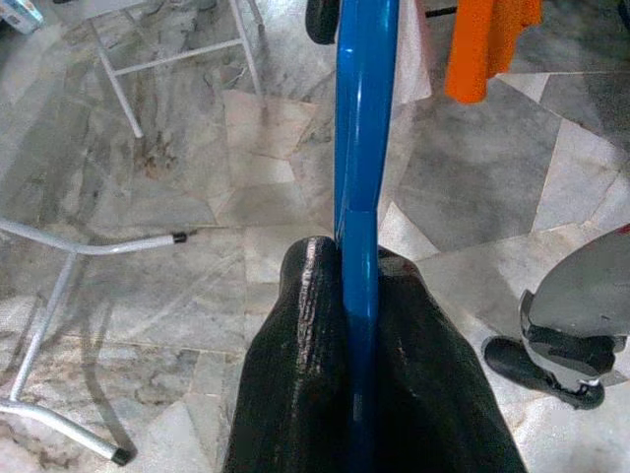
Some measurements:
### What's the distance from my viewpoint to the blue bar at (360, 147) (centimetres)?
6.8 centimetres.

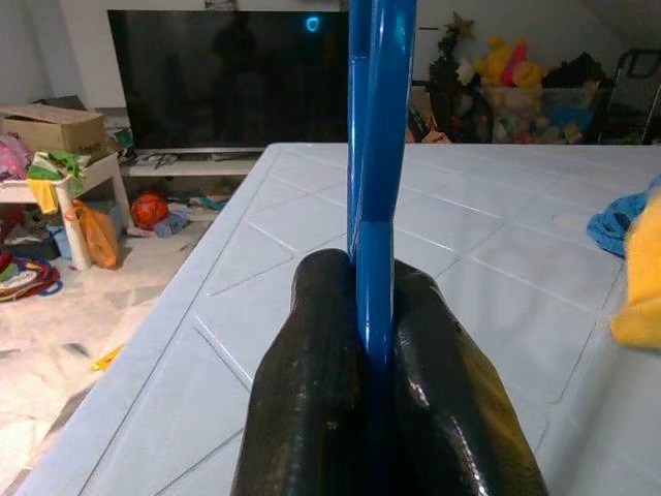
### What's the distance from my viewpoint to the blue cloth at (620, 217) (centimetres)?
39.0 centimetres.

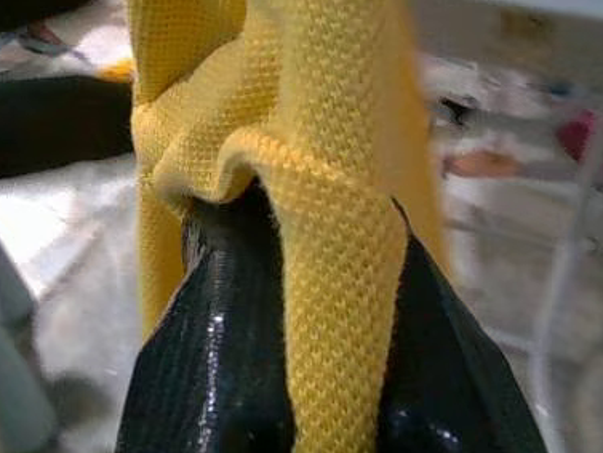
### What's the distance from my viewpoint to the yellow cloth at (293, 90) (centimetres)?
6.1 centimetres.

